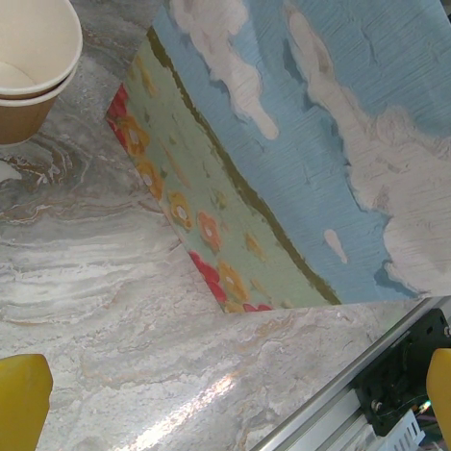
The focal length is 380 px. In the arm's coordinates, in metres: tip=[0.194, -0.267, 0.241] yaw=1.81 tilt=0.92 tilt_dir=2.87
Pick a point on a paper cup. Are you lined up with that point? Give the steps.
Paper cup: pixel (1, 67)
Spot straight below the gripper: (70, 360)
Gap right in the image ≈ -0.080 m
Gap up in the image ≈ 0.206 m
Image right, in the arm's axes = (cos(yaw), sin(yaw)) = (cos(1.81), sin(1.81)) = (-0.237, 0.972)
Image up, in the arm's axes = (-sin(yaw), cos(yaw)) = (-0.972, -0.237)
Move = gap right · image right + gap up · image up = -0.080 · (-0.237, 0.972) + 0.206 · (-0.972, -0.237) = (-0.181, -0.127) m
New position = tip + move = (0.194, -0.267) + (-0.181, -0.127) = (0.013, -0.394) m
Length of the move = √((-0.181)² + (-0.127)²) = 0.221 m
Lined up (within 0.02 m)? 0.221 ≥ 0.02, so no
